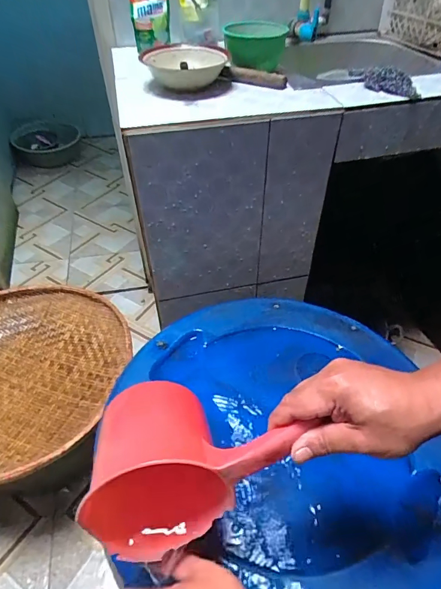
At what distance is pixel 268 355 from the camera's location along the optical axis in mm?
664

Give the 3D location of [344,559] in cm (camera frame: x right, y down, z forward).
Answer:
(14.5, 30.9, 44.5)

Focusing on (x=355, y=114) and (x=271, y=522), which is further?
(x=355, y=114)

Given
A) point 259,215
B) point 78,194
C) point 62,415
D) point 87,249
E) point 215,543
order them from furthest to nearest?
point 78,194 > point 87,249 > point 62,415 > point 259,215 > point 215,543

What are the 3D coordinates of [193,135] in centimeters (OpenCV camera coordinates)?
(-4.7, -27.4, 65.9)

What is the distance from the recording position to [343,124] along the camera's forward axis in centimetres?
71.3

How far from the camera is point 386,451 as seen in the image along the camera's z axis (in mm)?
291

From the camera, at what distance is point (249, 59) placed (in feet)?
2.416

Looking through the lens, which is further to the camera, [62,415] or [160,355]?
[62,415]

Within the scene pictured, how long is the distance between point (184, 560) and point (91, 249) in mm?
1598

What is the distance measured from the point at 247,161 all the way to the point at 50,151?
1.896 meters

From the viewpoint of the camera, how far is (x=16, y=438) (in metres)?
0.883

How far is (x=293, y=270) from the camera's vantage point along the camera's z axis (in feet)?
3.148

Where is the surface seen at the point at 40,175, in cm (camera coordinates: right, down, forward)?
(-102.9, -68.0, 217.7)

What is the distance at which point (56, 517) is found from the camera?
3.298 ft

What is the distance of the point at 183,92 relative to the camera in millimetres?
753

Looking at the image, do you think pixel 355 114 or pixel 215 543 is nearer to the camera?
pixel 215 543

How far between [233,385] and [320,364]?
151mm

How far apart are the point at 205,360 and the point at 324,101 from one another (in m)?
0.541

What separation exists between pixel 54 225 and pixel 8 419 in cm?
122.4

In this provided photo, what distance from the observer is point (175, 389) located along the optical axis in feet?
1.395

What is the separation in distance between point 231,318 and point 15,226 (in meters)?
1.558

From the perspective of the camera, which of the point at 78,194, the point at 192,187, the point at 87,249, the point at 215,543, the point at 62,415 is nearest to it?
the point at 215,543
